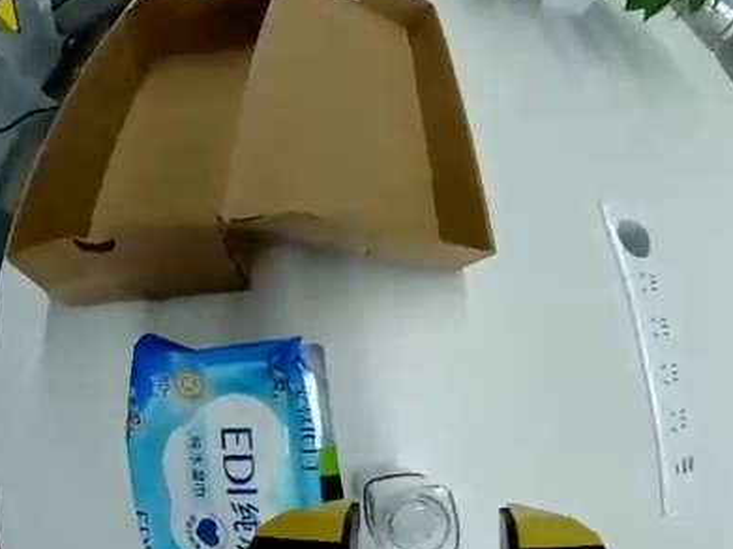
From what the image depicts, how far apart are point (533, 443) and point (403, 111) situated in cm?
27.2

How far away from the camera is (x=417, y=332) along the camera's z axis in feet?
0.848

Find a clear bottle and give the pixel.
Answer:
(413,518)

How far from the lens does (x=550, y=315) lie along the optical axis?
0.887 ft

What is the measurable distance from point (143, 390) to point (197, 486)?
0.061 m

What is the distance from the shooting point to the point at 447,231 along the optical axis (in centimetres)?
27.1

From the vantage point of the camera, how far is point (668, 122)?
39.9 cm

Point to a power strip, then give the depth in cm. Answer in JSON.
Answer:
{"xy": [653, 355], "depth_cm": 26.4}

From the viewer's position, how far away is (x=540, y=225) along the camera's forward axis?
301 mm

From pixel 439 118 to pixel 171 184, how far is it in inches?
8.68

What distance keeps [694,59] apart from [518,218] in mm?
739

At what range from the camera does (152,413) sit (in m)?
0.194

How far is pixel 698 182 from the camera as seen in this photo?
1.180 feet

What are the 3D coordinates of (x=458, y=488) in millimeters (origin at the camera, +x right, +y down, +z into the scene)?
(55, 135, 220)

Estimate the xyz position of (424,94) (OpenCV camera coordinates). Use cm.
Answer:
(4.6, -15.9, 32.1)

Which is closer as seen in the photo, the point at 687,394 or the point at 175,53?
the point at 687,394

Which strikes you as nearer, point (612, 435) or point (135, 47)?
point (612, 435)

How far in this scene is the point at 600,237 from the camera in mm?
304

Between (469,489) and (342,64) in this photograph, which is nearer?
(469,489)
